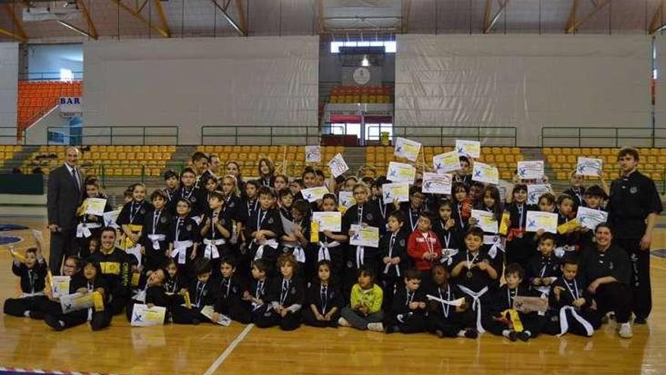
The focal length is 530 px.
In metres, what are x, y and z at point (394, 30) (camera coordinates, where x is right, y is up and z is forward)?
(2.45, 6.22, 21.17)

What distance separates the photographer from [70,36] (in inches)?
996

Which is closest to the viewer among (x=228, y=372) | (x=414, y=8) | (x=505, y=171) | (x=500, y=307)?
(x=228, y=372)

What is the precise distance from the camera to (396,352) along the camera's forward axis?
4.61 m

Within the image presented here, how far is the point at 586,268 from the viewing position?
5379 mm

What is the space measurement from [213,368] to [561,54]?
1854 cm

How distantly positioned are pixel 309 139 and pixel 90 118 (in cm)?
861

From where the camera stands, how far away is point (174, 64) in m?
20.4

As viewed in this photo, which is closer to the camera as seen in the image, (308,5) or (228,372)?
(228,372)

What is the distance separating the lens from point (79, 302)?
5281mm

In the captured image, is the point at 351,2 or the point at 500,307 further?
the point at 351,2

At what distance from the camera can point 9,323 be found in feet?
17.7

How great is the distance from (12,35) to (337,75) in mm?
15073

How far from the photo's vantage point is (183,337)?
16.3 ft

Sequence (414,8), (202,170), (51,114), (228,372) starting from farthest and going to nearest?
(51,114) > (414,8) > (202,170) > (228,372)

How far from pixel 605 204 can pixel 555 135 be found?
1456cm

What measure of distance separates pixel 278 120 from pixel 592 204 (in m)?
15.7

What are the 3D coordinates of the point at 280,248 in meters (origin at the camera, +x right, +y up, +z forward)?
(-0.58, -0.67, 5.92)

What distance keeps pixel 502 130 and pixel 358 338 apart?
15.9m

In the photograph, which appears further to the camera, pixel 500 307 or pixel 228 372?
pixel 500 307

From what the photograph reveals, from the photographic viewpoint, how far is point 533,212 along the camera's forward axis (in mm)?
5539

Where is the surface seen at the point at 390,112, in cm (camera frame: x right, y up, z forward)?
(248, 325, 2311)

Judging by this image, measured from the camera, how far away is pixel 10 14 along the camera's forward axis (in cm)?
2381
